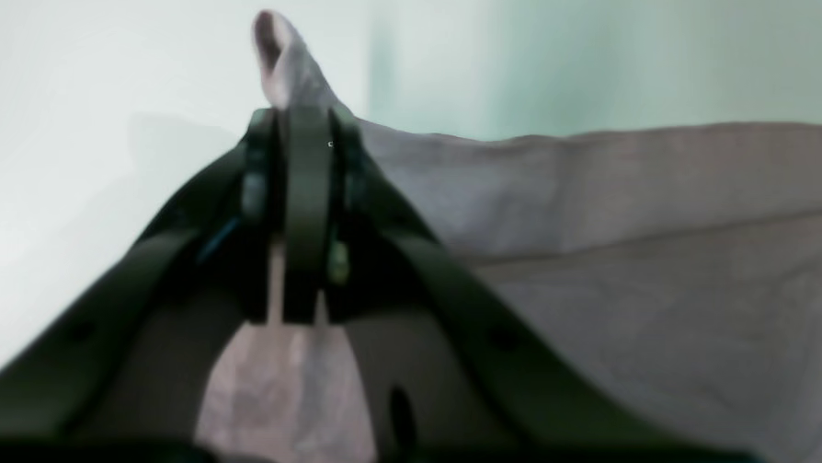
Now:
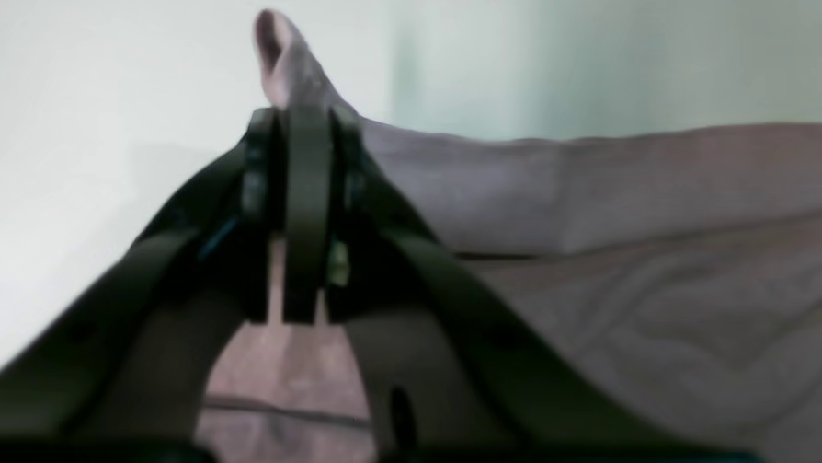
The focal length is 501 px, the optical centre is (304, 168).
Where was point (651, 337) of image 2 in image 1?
[671, 404]
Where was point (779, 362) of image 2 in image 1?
[793, 434]
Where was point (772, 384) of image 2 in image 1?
[785, 456]
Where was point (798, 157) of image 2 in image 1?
out of view
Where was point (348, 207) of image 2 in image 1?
on the gripper
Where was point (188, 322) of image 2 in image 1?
on the gripper
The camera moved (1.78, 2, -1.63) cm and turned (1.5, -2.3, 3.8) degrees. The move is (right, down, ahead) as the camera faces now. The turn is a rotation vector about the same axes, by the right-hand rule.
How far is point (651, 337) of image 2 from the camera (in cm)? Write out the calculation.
Match in image 1: (671, 404)
Lens distortion: small
Without the rotation = (671, 404) rotated by (-1.5, 2.3, -3.8) degrees = (724, 401)
Disparity in x = 724 - 651 = 73 px
Pixels from centre = 724 - 304 = 420 px
Depth = (focal length * move right - pixels from centre * move ahead) / disparity = (501 * 1.78 - 420 * (-1.63)) / 73 = (891.78 - (-684.6)) / 73 = 1576.38 / 73 = 21.6 cm
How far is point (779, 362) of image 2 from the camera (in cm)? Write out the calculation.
Match in image 1: (793, 434)
Lens distortion: too large to triangulate
Depth by eye: about 21.3 cm
